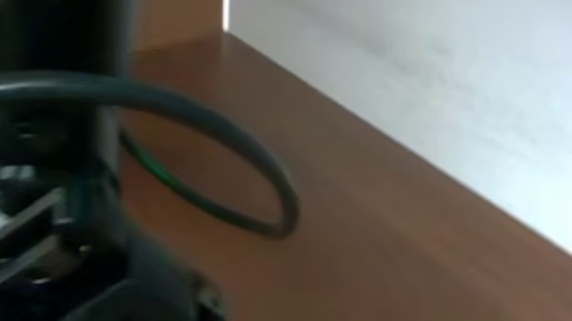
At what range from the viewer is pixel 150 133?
0.91 meters

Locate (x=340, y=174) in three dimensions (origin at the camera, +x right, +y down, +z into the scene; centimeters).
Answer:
(7.7, 2.0, 85.9)

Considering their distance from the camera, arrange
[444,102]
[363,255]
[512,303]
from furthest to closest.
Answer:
[444,102], [363,255], [512,303]

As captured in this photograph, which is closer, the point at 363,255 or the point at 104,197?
the point at 104,197

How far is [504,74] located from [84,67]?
652 mm

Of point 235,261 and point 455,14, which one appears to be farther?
point 455,14

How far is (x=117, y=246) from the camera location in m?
0.15

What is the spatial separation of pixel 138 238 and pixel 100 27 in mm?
69

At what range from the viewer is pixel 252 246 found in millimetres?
728

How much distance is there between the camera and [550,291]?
2.286 ft

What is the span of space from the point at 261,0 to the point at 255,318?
25.41 inches

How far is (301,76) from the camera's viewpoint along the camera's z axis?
3.539 ft

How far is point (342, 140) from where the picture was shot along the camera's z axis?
92.9 centimetres

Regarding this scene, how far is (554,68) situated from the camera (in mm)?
692

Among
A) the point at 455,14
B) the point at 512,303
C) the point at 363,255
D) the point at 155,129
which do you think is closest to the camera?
the point at 512,303

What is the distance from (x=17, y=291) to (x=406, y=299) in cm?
57.7

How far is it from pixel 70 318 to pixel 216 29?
1.10 metres

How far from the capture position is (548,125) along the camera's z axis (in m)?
0.72

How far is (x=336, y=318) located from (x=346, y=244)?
0.12m

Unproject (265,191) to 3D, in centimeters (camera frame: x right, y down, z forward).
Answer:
(-2.7, 4.1, 81.4)

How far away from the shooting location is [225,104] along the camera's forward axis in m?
0.99

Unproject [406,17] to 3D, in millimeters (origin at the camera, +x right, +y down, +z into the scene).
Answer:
(168, -198, 844)

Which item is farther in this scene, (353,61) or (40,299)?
(353,61)
